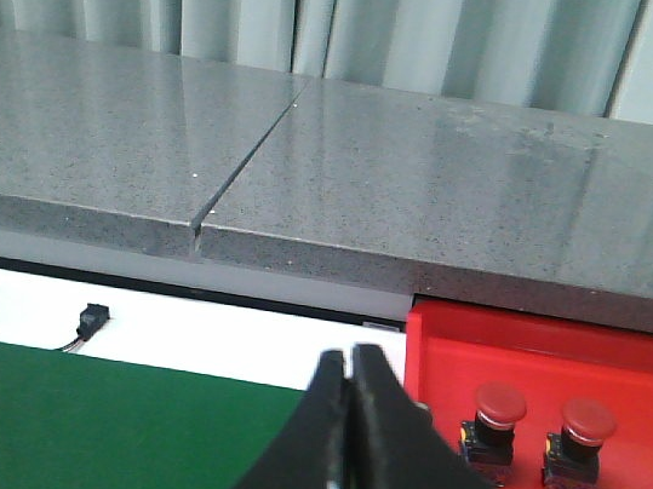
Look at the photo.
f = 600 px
**From this vantage point, how far off is the point at (400,349) in cm? Roughly is fine. Just the number.**
60

**The point at (600,148) farther than the point at (200,389) by in cm? Roughly is fine. Just the number.**
53

**I need to know which of the point at (205,431) and the point at (399,79) is farther from the camera.**
point at (399,79)

**How far from the camera would you say the point at (239,211) is in cm? Roughly is fine. Just the number.**
62

**depth from camera for the point at (84,264)
(in cm) Roughly is fine. Just the number.**
64

